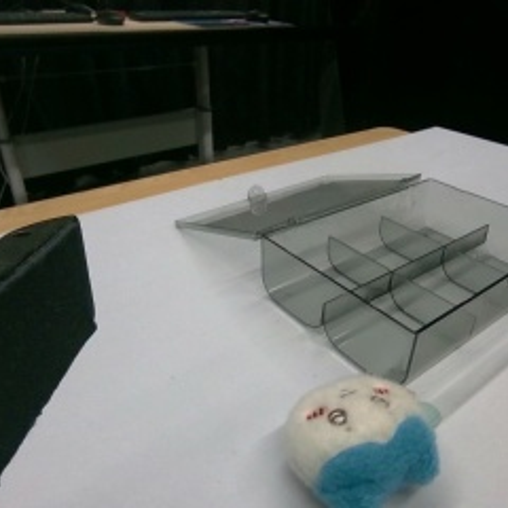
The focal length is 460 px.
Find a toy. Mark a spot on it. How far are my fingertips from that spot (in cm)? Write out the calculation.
Where the fingertips would meet: pixel (299, 234), depth: about 10.8 cm
Toy: pixel (365, 437), depth: about 18.1 cm
Forward = object depth - fingertip depth = 18.1 - 10.8 = 7.3 cm
Right of the fingertips: about 2.9 cm
Down from the fingertips: about 7.7 cm
Distance = sqrt(forward^2 + right^2 + down^2) = sqrt(7.3^2 + 2.9^2 + 7.7^2) = 11.0 cm
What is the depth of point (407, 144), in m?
0.648
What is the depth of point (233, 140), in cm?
281.2
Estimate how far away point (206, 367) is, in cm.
25.8
